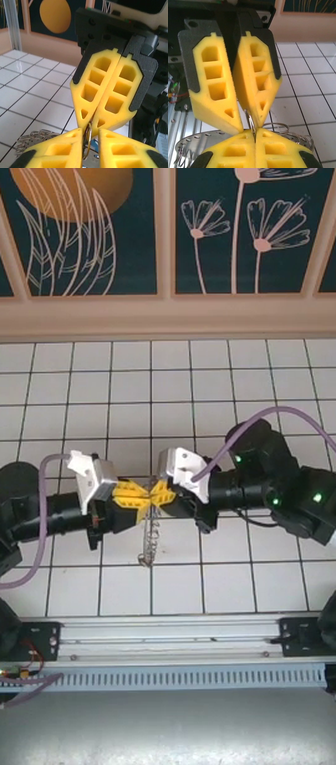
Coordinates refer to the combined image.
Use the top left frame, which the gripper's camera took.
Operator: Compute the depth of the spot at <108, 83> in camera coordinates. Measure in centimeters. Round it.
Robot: Close to 10 cm.
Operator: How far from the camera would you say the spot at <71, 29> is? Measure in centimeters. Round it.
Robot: Close to 73 cm.
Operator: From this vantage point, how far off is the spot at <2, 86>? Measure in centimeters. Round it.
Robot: Its depth is about 55 cm.
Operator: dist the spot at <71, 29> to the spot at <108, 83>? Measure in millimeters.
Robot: They're about 702 mm apart.
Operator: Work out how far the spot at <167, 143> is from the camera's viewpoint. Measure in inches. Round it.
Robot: Its depth is about 17 in.
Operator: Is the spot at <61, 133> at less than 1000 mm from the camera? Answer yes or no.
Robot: yes
